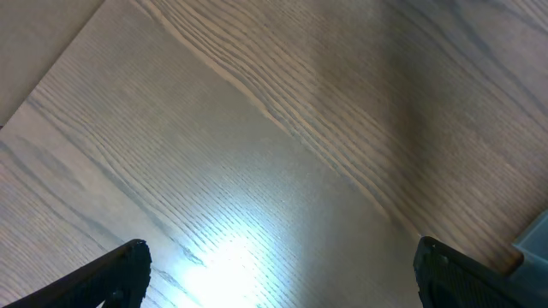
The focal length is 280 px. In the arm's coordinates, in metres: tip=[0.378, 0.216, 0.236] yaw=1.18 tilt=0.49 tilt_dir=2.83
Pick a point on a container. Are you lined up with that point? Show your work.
Container: at (534, 235)
Spot straight below the gripper: (283, 188)
Error right in the picture ~ 0.291 m
Error up in the picture ~ -0.049 m
Picture right, in the arm's axes = (cos(yaw), sin(yaw)) = (cos(1.18), sin(1.18)) = (0.381, 0.925)
Picture up, in the arm's axes = (-sin(yaw), cos(yaw)) = (-0.925, 0.381)
Move = error right * picture right + error up * picture up = 0.291 * (0.381, 0.925) + (-0.049) * (-0.925, 0.381) = (0.156, 0.251) m
New position = tip + move = (0.378, 0.216) + (0.156, 0.251) = (0.534, 0.467) m
Distance to move = sqrt(0.156**2 + 0.251**2) = 0.296 m
Lined up (within 0.02 m)? 0.296 >= 0.02, so no
